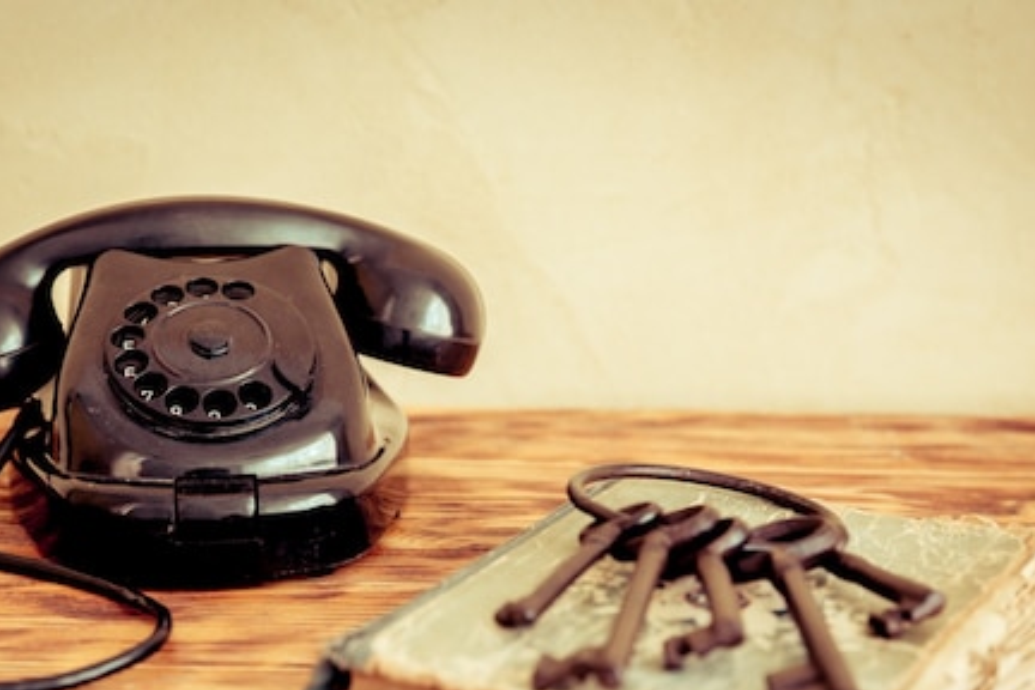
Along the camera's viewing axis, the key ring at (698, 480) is 83.2 centimetres out.
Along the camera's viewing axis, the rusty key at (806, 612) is 68.2 centimetres out.
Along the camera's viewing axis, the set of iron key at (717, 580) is 71.0 centimetres out.
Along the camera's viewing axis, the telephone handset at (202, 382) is 83.9 centimetres out.
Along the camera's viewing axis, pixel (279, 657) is 75.9 centimetres out.
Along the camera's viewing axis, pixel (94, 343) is 85.9 centimetres out.
